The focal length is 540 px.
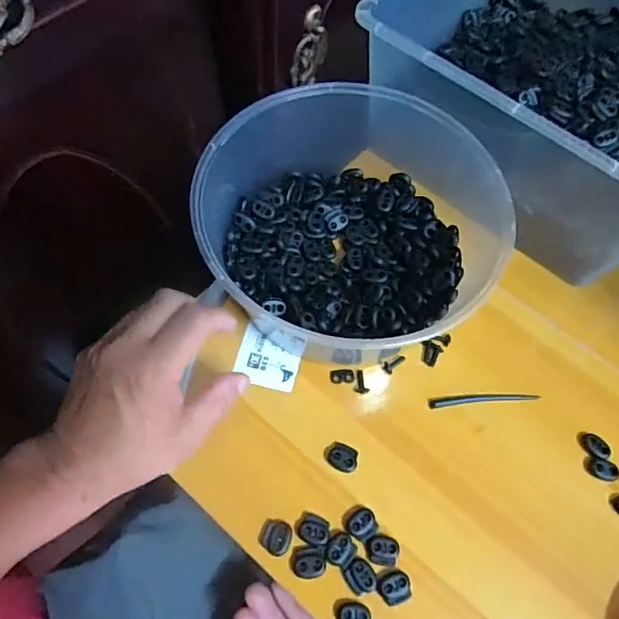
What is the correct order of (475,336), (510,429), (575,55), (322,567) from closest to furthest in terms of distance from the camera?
(322,567) < (510,429) < (475,336) < (575,55)

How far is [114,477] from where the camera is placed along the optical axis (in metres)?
0.317

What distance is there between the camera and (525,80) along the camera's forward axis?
1.624 feet

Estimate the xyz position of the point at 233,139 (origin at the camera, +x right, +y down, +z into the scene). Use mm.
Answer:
(-59, -132, 416)

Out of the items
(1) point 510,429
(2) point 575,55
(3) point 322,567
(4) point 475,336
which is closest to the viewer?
(3) point 322,567

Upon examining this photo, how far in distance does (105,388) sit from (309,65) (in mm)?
362

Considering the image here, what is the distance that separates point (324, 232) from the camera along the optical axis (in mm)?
474

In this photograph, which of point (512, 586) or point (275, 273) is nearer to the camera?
point (512, 586)

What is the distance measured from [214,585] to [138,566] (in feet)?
0.198

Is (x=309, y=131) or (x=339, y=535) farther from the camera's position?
(x=309, y=131)

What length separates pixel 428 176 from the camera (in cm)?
47.7

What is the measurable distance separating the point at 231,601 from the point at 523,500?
0.235 meters

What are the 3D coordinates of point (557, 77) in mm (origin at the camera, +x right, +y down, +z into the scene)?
(227, -213, 491)

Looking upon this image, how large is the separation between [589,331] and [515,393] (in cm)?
11.8

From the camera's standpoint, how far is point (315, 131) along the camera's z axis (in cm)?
47.9

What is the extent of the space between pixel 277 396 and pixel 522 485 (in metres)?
0.195

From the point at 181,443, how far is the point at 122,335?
0.255ft

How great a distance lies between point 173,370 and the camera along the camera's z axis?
1.055ft

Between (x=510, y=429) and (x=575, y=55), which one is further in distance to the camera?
(x=575, y=55)

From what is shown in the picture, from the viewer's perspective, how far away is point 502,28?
1.817 feet

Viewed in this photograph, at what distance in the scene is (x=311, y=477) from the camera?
393 millimetres

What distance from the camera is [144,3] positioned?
437 millimetres

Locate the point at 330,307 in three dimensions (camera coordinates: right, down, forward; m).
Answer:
(0.017, -0.002, 0.423)
